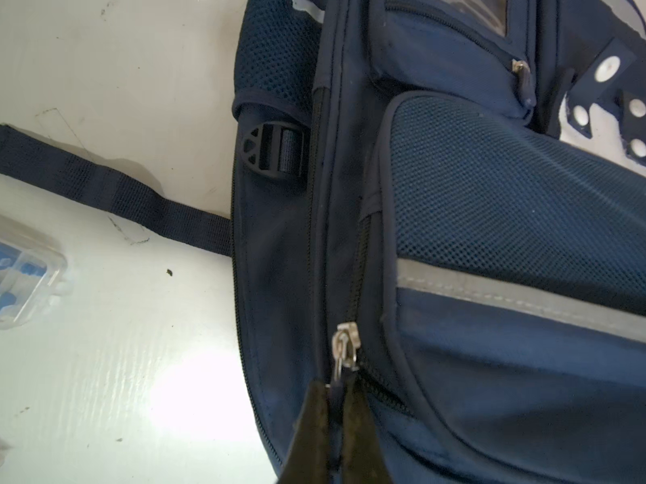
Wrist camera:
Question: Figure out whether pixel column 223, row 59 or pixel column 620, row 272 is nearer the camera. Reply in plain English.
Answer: I'd say pixel column 620, row 272.

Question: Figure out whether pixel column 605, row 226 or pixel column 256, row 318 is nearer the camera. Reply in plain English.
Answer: I'd say pixel column 605, row 226.

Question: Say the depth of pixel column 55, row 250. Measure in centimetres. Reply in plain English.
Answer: Estimated at 17.3 cm.

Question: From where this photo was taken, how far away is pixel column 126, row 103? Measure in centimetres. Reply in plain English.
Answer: Depth: 18.3 cm.

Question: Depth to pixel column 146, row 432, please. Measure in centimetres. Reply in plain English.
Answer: 18.6 cm.

